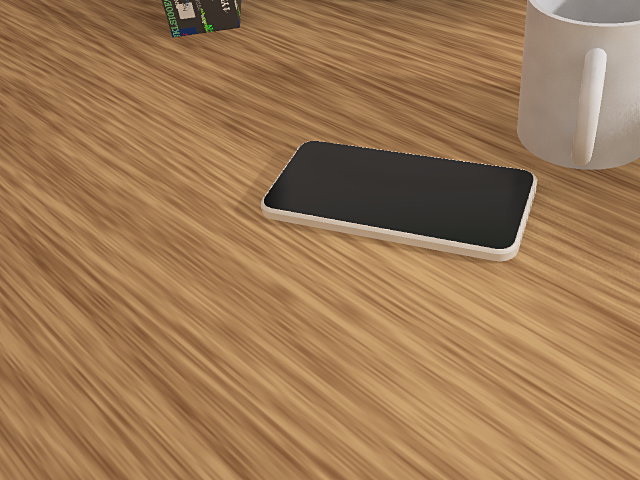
The length of the phone at pixel x=405, y=198 is about 14.2 cm.
